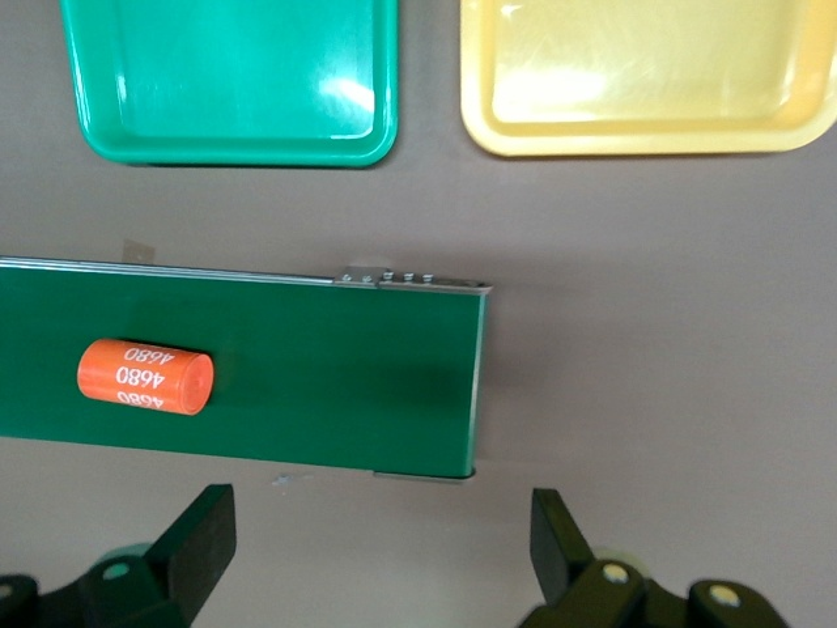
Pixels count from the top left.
Needed: the hand-frame displacement taking the fingertips to the green tray at column 185, row 81. Tell me briefly.
Answer: Roughly 17.7cm left, 21.9cm up and 26.8cm forward.
fingertips to the orange cylinder under 20cm?
Answer: no
